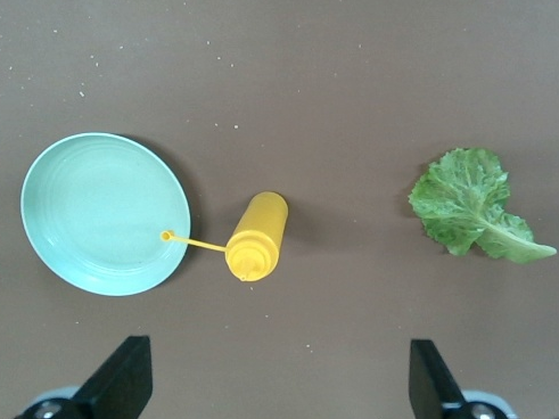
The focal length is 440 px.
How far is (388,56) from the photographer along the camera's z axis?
46.4 cm

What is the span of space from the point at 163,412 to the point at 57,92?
1.444 ft

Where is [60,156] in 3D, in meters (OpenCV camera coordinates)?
(-0.250, -0.061, 0.521)

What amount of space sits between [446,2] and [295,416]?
1.808ft

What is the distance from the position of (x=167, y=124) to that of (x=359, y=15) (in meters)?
0.246

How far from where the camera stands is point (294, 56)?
0.475 meters

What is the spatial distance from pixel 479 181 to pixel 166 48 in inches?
14.89

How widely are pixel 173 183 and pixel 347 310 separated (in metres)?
0.264

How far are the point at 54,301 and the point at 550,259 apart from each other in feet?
2.059

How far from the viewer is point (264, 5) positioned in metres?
0.463

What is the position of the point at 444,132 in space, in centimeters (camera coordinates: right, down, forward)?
(18.7, -8.7, 48.2)

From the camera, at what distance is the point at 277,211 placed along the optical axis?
468 millimetres

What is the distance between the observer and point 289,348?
1.913ft

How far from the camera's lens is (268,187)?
1.711ft

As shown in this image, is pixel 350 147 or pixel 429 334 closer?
pixel 350 147

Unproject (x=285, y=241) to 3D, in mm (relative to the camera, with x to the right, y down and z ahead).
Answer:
(8, 39, 540)

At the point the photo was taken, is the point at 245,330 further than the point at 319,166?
Yes

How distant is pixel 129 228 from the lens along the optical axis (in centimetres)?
55.1

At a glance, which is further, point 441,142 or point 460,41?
point 441,142

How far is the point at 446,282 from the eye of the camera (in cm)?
53.4

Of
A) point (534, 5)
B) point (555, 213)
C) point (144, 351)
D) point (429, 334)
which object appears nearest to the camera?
point (144, 351)

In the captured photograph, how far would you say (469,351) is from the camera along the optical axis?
558mm

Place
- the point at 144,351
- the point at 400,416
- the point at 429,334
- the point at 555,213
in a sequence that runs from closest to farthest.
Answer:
1. the point at 144,351
2. the point at 555,213
3. the point at 429,334
4. the point at 400,416
